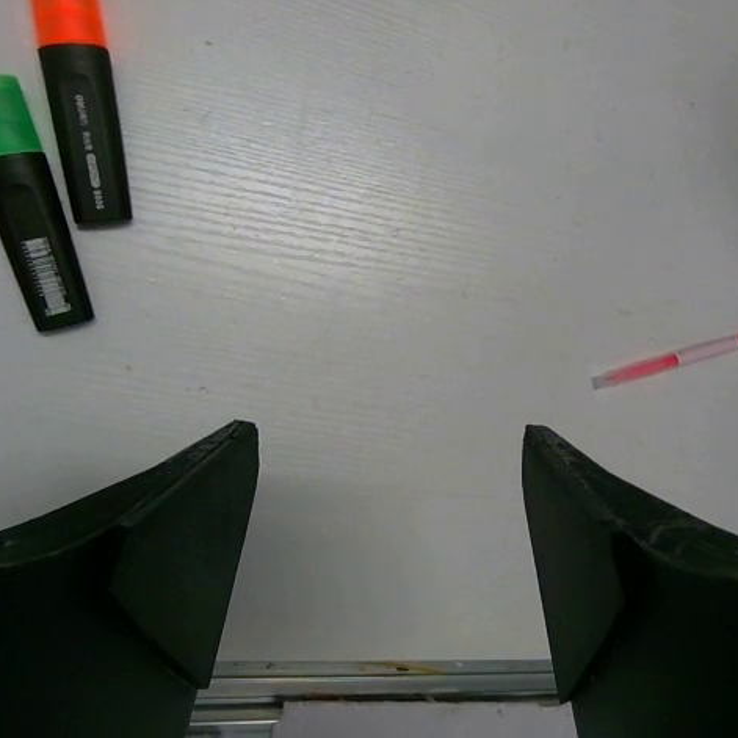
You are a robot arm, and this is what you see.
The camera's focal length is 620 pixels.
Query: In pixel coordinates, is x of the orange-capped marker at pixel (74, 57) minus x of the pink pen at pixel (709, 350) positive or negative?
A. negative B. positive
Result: A
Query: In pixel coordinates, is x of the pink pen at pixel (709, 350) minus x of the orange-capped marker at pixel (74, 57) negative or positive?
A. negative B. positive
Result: B
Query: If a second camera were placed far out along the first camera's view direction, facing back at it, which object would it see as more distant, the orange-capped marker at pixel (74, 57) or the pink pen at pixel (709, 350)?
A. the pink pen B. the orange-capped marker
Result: B
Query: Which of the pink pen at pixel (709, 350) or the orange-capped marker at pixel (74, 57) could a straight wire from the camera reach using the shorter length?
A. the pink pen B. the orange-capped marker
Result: B
